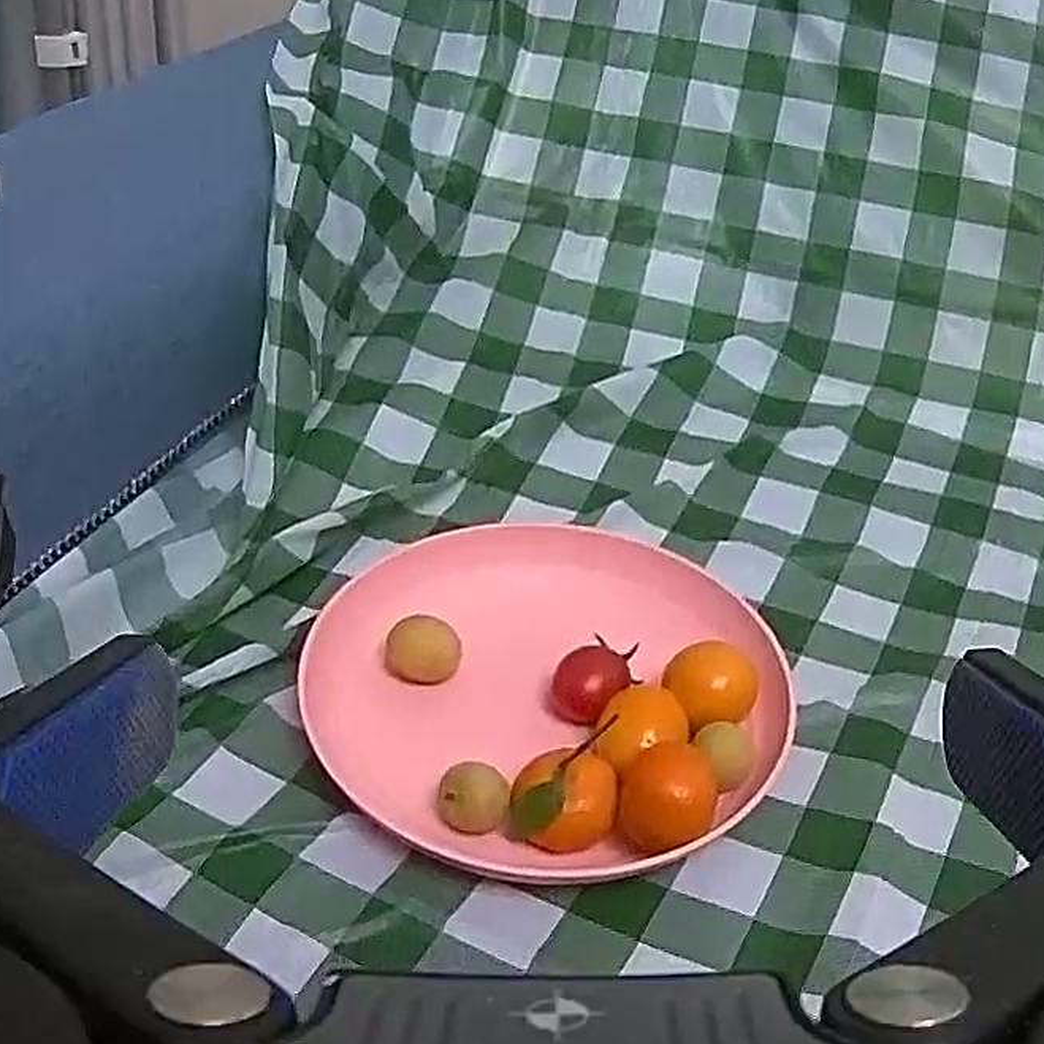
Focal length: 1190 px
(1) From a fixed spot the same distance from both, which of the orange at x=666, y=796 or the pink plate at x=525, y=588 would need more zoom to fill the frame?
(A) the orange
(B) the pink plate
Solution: A
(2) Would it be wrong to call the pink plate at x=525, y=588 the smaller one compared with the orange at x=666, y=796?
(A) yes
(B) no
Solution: A
